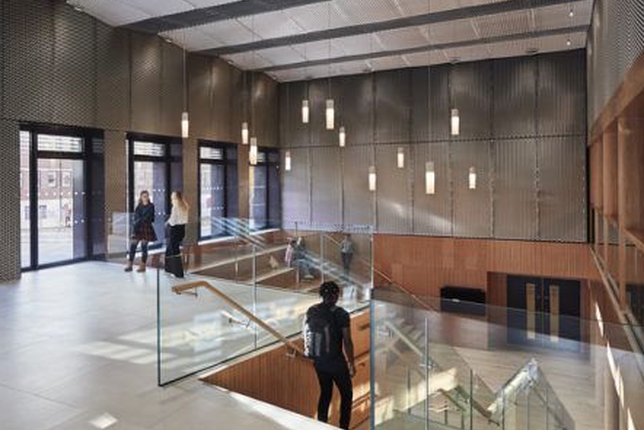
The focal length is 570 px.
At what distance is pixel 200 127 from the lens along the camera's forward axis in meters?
12.7

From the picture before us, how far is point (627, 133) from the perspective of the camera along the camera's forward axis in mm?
6551

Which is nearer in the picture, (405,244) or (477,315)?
(477,315)

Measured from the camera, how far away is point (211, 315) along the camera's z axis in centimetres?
530

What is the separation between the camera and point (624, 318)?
259 inches

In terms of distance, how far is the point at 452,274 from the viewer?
14093 mm

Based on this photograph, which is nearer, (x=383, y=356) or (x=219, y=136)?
(x=383, y=356)

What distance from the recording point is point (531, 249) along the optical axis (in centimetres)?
1351

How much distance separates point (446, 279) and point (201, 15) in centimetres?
838

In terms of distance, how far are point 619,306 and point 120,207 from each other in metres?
7.92

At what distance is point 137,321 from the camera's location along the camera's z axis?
635 centimetres

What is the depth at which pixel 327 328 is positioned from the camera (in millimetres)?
4967

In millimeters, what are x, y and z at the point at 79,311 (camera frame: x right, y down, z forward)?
(-2983, 1189, 6689)

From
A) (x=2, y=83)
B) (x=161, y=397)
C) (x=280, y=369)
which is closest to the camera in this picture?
(x=161, y=397)

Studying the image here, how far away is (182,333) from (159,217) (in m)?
6.58

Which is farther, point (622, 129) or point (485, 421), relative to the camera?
point (622, 129)

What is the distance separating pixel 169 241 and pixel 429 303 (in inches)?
268

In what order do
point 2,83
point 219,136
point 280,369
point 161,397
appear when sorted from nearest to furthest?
point 161,397, point 280,369, point 2,83, point 219,136

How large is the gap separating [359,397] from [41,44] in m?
7.34

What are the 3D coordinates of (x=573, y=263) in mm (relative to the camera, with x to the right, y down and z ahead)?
(5176, 954, 13171)

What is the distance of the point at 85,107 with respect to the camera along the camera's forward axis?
950 centimetres

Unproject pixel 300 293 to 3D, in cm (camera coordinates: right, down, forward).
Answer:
(-30, 97, 724)

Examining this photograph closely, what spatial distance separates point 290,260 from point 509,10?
5813 millimetres
